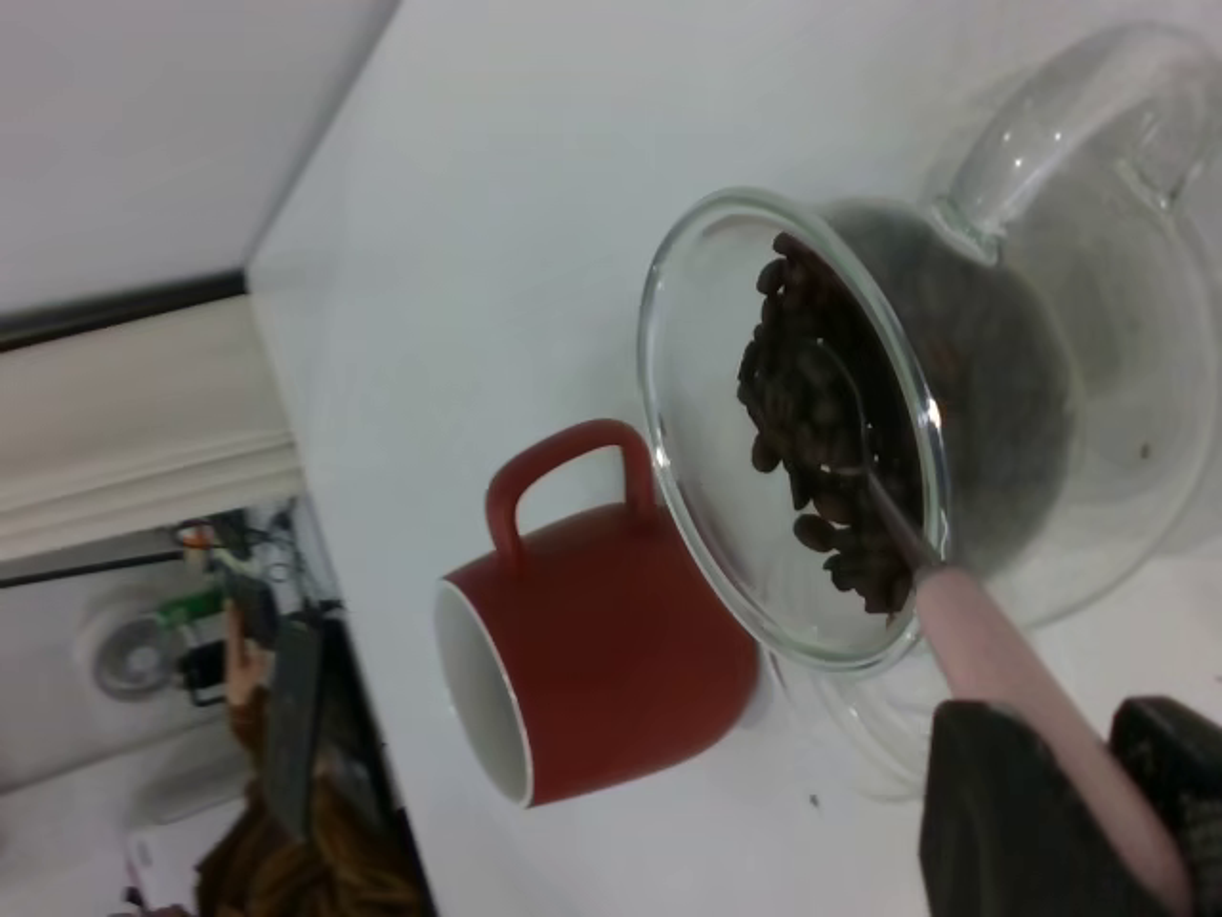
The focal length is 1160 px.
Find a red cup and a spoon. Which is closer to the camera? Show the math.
Red cup: at (596, 663), depth ≈ 35.2 cm
Spoon: at (986, 660), depth ≈ 13.5 cm
Compare the depths: 13.5 < 35.2
Closer to the camera: spoon
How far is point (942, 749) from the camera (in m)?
0.12
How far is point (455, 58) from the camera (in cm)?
46.7
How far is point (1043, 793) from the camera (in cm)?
10.2
